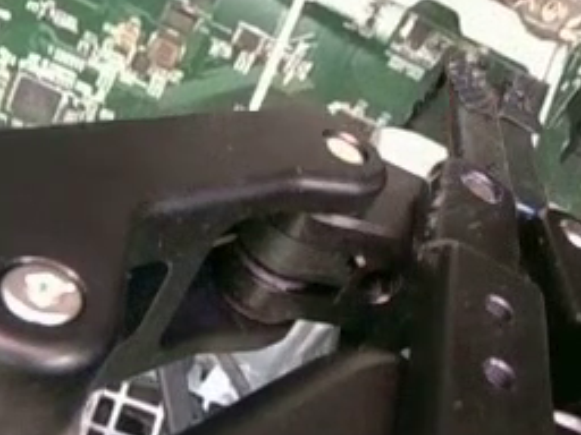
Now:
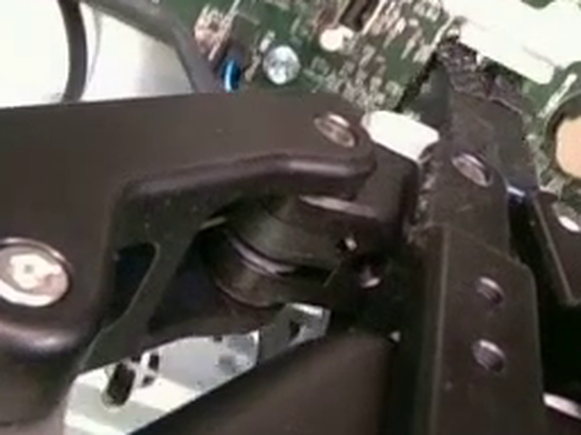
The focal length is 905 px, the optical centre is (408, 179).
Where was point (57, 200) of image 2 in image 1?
on the gripper
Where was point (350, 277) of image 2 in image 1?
moved
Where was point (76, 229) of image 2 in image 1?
on the gripper
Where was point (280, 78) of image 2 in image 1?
hidden
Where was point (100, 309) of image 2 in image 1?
on the gripper
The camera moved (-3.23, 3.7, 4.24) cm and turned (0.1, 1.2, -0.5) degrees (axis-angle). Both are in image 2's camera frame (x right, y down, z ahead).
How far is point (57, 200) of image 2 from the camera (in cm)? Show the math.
In image 1: it moves with the camera, so can't triangulate
Estimated depth ≈ 7.8 cm
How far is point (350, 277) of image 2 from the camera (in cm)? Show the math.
In image 1: it moved, so can't triangulate
Estimated depth ≈ 11.3 cm
